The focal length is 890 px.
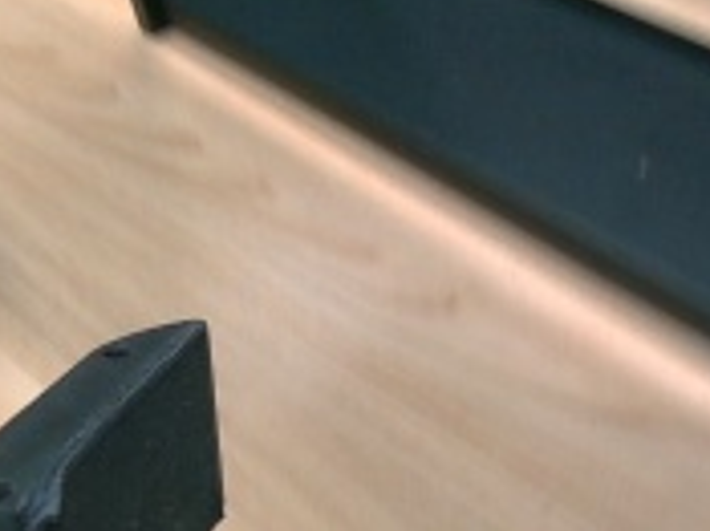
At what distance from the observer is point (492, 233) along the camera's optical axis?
0.889 ft

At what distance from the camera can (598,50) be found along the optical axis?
31.6cm

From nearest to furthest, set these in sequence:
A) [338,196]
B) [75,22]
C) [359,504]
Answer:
1. [359,504]
2. [338,196]
3. [75,22]

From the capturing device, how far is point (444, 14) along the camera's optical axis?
0.342 metres

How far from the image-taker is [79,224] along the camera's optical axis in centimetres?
29.4

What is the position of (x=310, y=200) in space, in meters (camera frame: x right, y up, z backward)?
(-0.013, 0.021, -0.291)

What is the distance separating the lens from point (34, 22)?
0.376m

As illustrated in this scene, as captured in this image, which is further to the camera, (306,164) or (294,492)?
(306,164)

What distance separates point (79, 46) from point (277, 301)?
16.0 cm

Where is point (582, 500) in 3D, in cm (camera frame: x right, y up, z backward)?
(5.5, -5.7, -20.6)

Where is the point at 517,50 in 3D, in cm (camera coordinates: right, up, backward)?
(6.0, 7.9, -32.2)

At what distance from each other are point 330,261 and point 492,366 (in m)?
0.063

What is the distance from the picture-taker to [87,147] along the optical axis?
1.046 ft

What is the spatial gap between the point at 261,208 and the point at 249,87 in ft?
0.222

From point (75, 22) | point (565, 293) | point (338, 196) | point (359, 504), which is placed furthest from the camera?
point (75, 22)

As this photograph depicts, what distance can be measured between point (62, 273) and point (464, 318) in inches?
4.82

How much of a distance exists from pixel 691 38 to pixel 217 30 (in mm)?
177

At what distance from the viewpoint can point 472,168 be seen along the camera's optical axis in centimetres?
28.0

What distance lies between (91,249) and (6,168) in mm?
55

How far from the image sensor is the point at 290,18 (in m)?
0.346

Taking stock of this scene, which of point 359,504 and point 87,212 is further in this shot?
point 87,212

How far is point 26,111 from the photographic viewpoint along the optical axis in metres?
0.337

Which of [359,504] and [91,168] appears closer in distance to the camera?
[359,504]
